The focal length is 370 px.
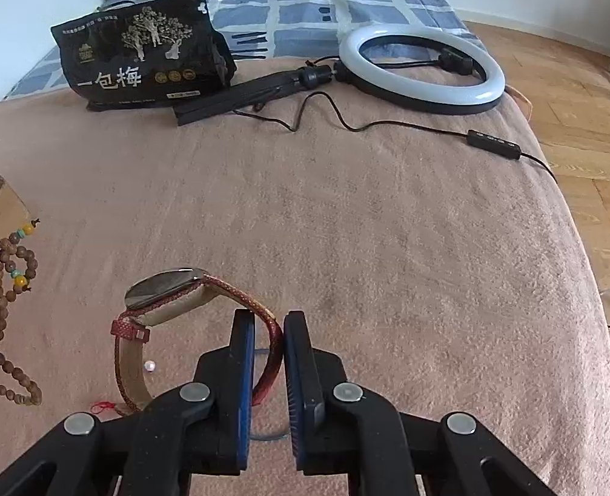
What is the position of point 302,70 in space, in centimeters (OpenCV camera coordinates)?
(0.1, -23.1, 44.8)

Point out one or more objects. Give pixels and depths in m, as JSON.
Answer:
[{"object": "watch", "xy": [169, 292], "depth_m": 0.119}]

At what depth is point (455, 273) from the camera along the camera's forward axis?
307 mm

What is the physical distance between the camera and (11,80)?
0.604 meters

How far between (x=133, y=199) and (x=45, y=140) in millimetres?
239

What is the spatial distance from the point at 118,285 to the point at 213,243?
0.097 m

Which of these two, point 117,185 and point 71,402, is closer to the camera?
point 71,402

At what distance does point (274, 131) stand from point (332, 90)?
112mm

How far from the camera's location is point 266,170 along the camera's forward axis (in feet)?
1.256

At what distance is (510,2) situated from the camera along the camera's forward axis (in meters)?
1.228

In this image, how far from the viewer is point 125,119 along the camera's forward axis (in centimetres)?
45.0

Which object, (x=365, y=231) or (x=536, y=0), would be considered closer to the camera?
(x=365, y=231)

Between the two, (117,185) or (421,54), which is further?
(421,54)

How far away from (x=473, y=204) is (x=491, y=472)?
33.1 cm

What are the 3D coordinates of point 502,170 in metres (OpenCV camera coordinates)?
(0.226, -0.082, 0.375)

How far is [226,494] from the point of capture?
8.51 inches

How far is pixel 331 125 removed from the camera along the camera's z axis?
0.420 metres

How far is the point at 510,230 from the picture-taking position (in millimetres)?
328
